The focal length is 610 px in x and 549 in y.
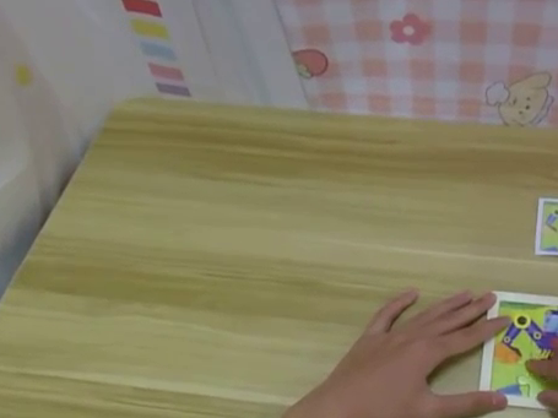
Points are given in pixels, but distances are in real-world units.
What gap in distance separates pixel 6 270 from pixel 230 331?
24.6 centimetres

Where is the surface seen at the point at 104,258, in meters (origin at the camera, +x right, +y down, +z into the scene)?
(-0.155, 0.053, 0.619)

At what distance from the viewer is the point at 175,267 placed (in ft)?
1.945

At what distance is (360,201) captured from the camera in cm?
59.9

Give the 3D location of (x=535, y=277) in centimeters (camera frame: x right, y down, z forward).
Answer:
(21.9, 6.3, 49.8)

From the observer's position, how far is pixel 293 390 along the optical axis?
0.484 meters

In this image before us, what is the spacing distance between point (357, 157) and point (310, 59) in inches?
4.38

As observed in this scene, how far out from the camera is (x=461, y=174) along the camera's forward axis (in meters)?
0.591

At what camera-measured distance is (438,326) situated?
46.3 centimetres

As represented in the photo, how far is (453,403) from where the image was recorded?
0.423 m

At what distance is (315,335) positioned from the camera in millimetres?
509

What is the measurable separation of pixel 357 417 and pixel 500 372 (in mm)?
131

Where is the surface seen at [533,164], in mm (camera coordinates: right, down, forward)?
(248, -52, 579)

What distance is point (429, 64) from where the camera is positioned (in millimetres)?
593

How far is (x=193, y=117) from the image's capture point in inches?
28.30
